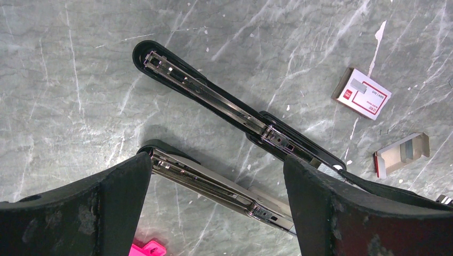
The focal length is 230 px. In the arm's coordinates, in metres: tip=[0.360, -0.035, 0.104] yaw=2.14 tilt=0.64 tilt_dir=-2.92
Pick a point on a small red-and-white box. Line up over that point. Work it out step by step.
Small red-and-white box: at (359, 93)
Where the gripper would land: (196, 119)
Error right in the image ≈ 0.188 m
Error up in the image ≈ 0.026 m
Image right, in the arm's axes = (cos(yaw), sin(yaw)) = (cos(2.14), sin(2.14)) = (-0.539, 0.842)
Image up, in the arm's axes = (-sin(yaw), cos(yaw)) = (-0.842, -0.539)
Move = error right × image right + error up × image up = 0.188 × (-0.539, 0.842) + 0.026 × (-0.842, -0.539) = (-0.123, 0.144) m
Goal = tip + move = (0.360, -0.035) + (-0.123, 0.144) = (0.237, 0.109) m
Distance to move = √((-0.123)² + 0.144²) = 0.189 m
Lined up to begin with (within 0.02 m)? 0.189 ≥ 0.02, so no
